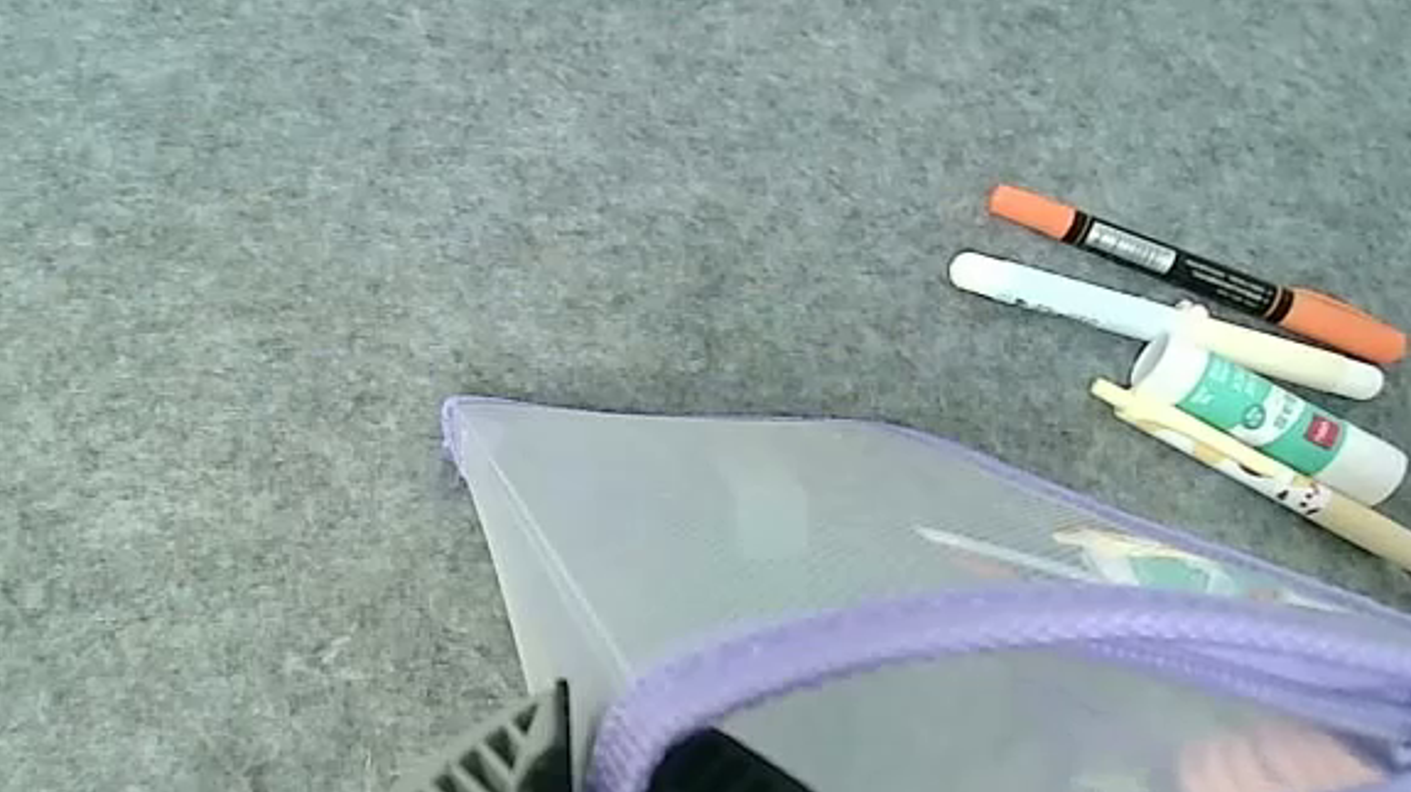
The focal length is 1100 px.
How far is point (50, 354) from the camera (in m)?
0.297
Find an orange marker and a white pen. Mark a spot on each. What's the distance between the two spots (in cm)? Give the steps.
Orange marker: at (1316, 317), depth ≈ 35.7 cm
White pen: at (999, 280), depth ≈ 34.2 cm
Difference across the image ≈ 10.6 cm
Depth difference = 35.7 − 34.2 = 1.5 cm
Straight-line distance = √(difference across the image² + depth difference²) = √(10.6² + 1.5²) = 10.7 cm
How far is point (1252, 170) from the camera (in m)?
0.373
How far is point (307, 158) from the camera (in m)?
0.322
